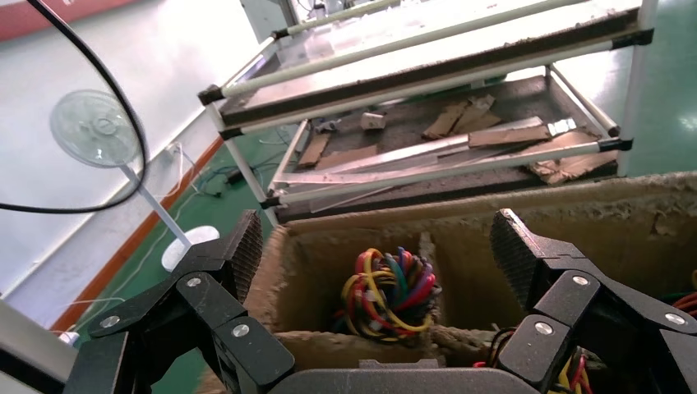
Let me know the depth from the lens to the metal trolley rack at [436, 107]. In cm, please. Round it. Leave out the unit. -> 156
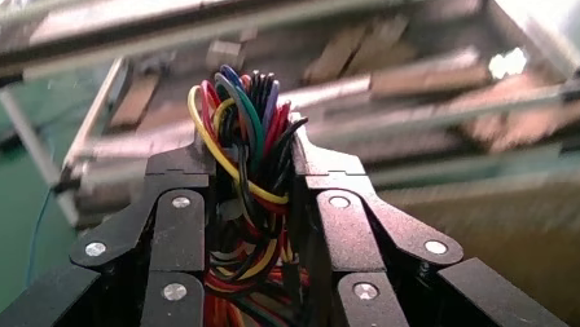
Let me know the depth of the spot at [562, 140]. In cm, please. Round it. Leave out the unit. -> 111
